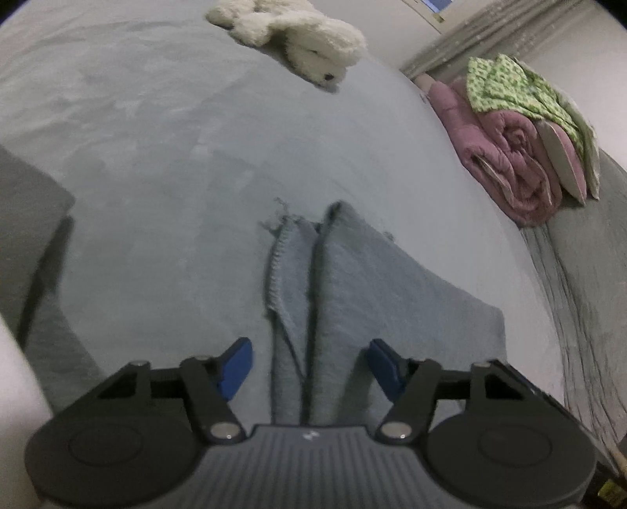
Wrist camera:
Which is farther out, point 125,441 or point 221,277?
point 221,277
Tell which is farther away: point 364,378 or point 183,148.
point 183,148
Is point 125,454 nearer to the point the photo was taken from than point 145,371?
yes
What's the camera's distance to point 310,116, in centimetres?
about 31.6 cm
